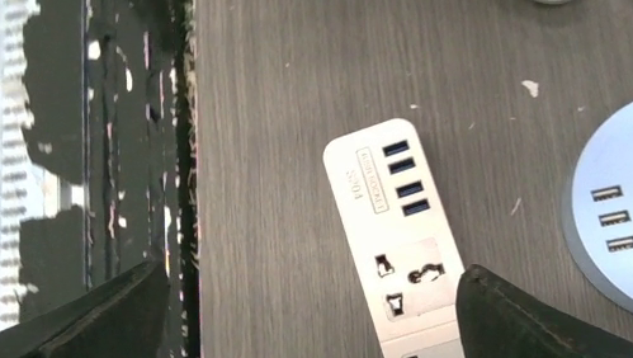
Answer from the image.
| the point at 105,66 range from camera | 0.348 metres |
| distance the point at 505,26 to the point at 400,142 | 0.096 metres |
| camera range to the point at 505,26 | 0.304 metres |
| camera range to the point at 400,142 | 0.272 metres |
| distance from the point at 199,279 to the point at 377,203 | 0.114 metres |
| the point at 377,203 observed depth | 0.267 metres |
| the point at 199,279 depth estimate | 0.310 metres |
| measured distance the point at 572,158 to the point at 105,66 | 0.279 metres |
